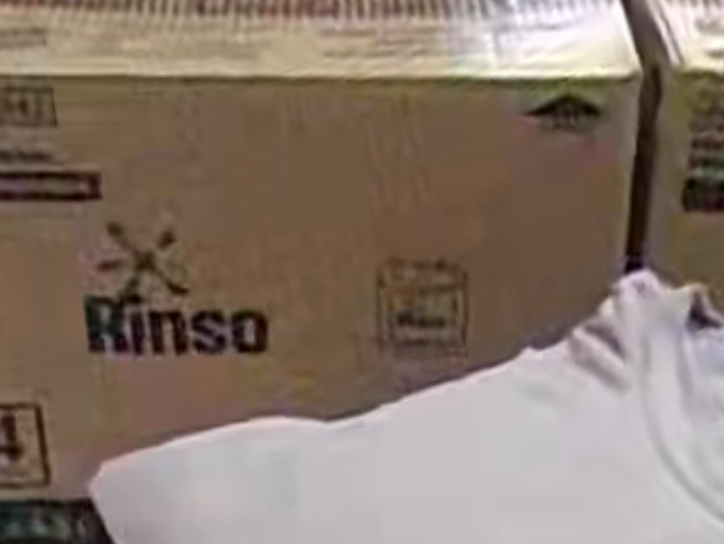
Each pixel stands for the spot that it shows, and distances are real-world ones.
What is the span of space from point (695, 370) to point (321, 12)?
0.31m

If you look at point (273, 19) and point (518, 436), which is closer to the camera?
point (518, 436)

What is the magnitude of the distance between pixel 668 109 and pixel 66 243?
0.32m

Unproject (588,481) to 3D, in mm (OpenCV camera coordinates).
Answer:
(93, 86, 679)

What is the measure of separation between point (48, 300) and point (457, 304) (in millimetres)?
226

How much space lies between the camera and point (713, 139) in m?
0.86

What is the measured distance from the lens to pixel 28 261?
89.8 cm

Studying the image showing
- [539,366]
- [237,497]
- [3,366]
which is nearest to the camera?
[237,497]

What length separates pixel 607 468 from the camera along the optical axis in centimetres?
68.1

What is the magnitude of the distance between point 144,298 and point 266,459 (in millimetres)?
236

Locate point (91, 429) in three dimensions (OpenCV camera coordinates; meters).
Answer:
(-0.157, 0.092, 0.960)

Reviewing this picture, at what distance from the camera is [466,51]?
87.5cm

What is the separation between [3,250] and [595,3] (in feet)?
1.14

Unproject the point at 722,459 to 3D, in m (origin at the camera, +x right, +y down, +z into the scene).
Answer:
(0.149, 0.077, 0.684)

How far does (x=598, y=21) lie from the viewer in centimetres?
91.0

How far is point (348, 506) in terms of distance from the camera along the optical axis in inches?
27.19

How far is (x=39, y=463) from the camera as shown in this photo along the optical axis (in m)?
0.98

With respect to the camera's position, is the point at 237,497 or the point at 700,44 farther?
the point at 700,44

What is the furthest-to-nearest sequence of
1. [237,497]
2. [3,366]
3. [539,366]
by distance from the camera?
[3,366] > [539,366] > [237,497]

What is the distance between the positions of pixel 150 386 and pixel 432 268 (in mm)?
175

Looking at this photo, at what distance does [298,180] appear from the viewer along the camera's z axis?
0.89 meters

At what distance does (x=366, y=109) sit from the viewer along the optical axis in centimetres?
87.0

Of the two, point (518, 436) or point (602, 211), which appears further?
point (602, 211)
